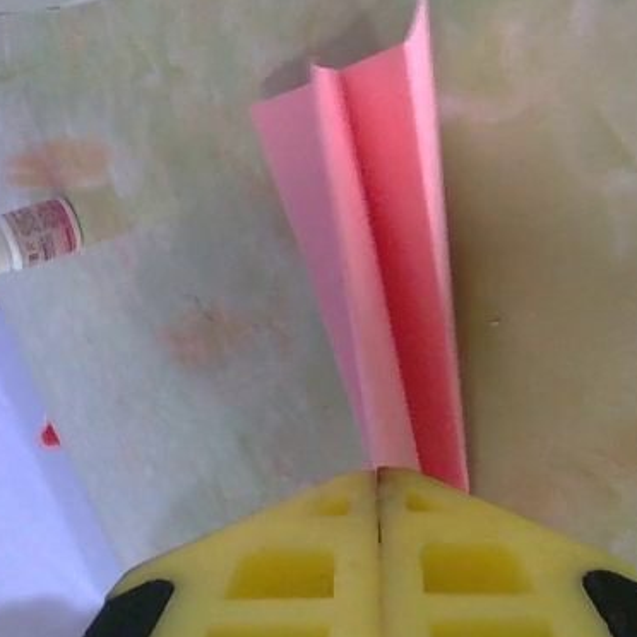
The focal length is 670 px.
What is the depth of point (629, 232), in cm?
10.3
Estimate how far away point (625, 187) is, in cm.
10.1
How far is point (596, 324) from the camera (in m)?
0.114
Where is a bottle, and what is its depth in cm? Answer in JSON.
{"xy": [26, 235], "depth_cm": 31.5}
